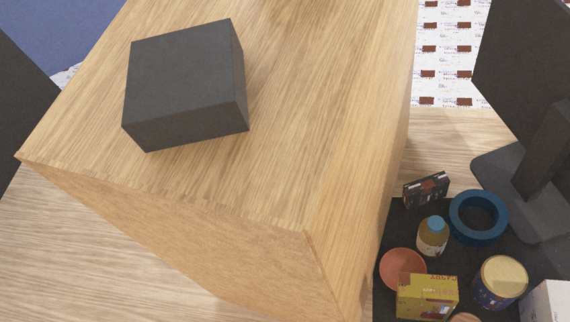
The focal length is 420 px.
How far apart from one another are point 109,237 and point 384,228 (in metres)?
0.661

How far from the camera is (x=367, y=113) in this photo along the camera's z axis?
446 mm

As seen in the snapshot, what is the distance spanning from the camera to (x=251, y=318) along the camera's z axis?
2.872ft

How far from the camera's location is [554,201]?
2.834 feet

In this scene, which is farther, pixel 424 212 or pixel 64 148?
pixel 424 212

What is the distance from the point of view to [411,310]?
2.455 feet

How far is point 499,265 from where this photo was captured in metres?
0.729

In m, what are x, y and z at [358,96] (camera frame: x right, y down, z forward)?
(0.067, -0.059, 0.387)

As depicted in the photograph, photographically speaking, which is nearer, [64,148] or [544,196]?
[64,148]

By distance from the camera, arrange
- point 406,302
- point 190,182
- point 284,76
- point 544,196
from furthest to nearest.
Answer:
point 544,196 > point 406,302 > point 284,76 > point 190,182

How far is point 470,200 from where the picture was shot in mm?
879

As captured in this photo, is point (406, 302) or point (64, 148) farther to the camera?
point (406, 302)

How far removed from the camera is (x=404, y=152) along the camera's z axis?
100.1 cm

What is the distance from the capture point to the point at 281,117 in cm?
36.8

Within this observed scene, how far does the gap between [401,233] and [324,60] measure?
0.607 metres

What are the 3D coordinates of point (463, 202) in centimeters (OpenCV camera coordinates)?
(37.0, 8.6, 87.6)

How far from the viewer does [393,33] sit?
1.660 feet

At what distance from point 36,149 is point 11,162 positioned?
0.958 metres

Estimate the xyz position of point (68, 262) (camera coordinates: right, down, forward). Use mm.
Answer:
(-527, 248, 1031)

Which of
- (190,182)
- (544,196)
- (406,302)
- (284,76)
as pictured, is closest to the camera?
(190,182)

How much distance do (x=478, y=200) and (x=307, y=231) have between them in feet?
2.245

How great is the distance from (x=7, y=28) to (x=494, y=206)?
263.2 centimetres

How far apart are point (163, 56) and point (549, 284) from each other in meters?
0.651
